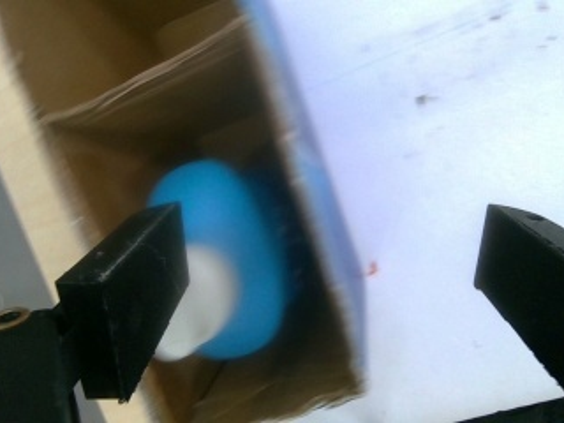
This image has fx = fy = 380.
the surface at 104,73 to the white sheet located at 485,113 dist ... 25.7 cm
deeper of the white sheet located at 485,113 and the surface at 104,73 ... the white sheet located at 485,113
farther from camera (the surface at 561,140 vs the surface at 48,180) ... the surface at 48,180
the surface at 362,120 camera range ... 29.3 cm
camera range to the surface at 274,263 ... 16.5 cm
